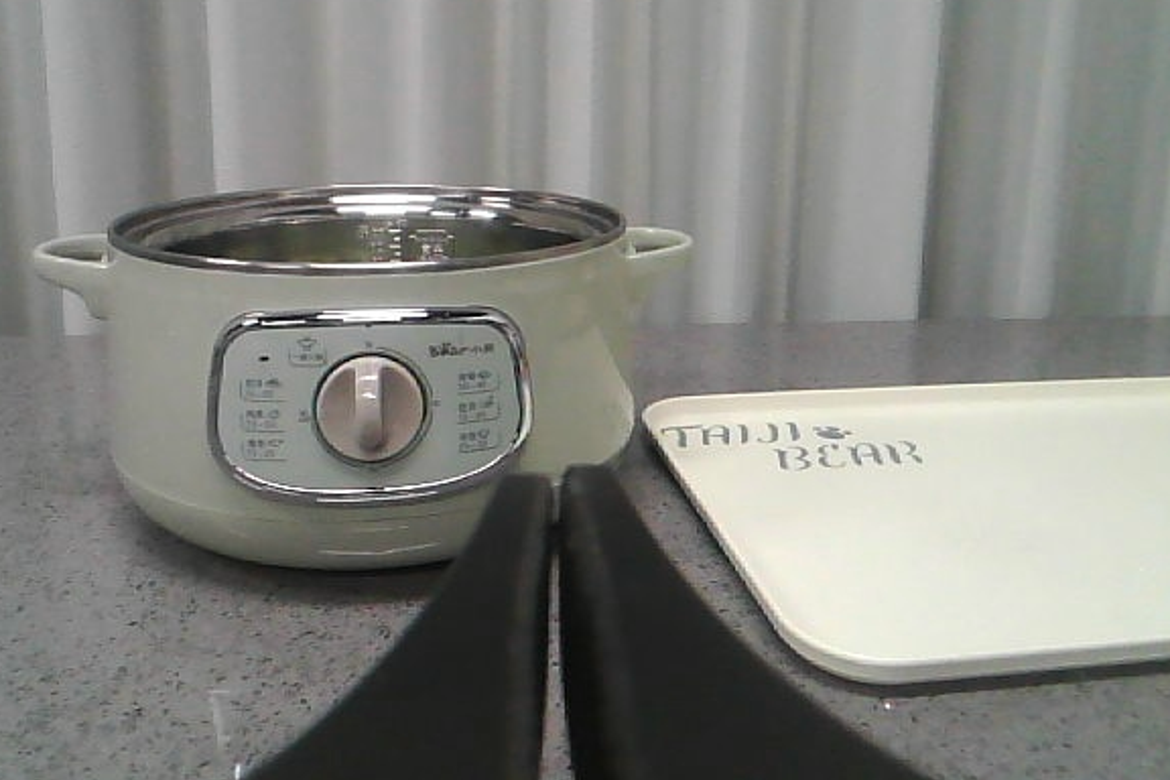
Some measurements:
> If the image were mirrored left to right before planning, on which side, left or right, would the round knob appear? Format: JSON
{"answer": "right"}
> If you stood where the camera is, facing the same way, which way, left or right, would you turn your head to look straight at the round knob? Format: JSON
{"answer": "left"}
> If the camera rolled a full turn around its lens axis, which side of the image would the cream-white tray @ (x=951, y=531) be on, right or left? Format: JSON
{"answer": "right"}
